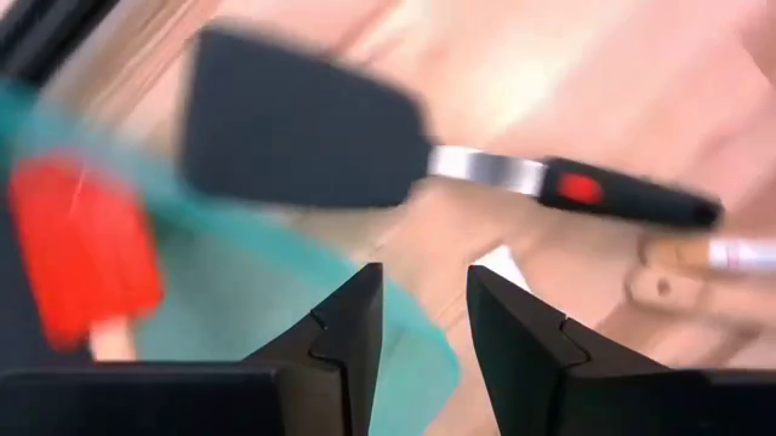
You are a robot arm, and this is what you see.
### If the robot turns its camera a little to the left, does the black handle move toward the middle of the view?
No.

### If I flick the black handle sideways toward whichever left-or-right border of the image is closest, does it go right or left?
Right.

